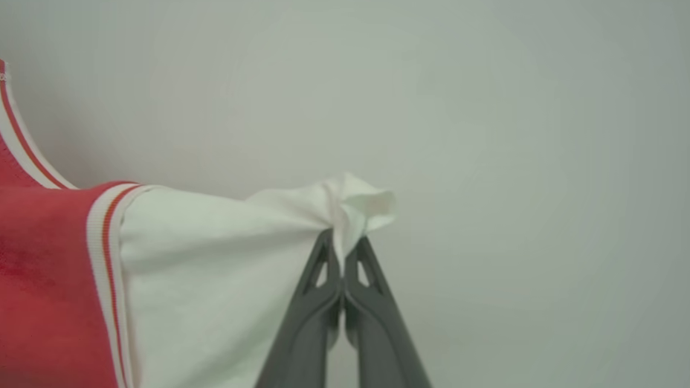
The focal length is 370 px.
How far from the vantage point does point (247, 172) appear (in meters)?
0.304

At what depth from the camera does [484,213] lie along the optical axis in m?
0.289

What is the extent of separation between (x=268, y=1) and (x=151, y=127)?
5.56 inches

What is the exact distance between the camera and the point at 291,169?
0.979 ft

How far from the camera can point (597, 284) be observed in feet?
0.942

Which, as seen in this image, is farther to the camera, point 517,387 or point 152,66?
point 517,387

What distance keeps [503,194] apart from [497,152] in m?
0.035

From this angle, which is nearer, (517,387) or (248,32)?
(248,32)

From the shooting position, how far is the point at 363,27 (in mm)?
254

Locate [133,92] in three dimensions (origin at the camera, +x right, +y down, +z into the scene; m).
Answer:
(-0.174, -0.084, 0.297)

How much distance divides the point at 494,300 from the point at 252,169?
0.235 m

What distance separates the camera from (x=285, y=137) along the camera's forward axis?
29.3cm

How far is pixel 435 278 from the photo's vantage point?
31.1 cm

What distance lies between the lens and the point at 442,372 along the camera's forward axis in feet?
1.113

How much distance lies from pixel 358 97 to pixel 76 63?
0.236 meters

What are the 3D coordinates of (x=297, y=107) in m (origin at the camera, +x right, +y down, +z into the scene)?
(-0.038, -0.068, 0.285)

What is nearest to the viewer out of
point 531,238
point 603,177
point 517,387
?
point 603,177

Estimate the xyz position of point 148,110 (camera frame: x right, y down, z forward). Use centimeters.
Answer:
(-16.4, -7.0, 30.0)

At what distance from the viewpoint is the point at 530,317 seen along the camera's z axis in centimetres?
31.0

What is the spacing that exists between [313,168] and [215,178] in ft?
0.286

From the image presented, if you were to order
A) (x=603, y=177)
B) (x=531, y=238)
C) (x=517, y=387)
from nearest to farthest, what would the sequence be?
(x=603, y=177) → (x=531, y=238) → (x=517, y=387)

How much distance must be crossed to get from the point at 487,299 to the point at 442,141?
0.473 ft
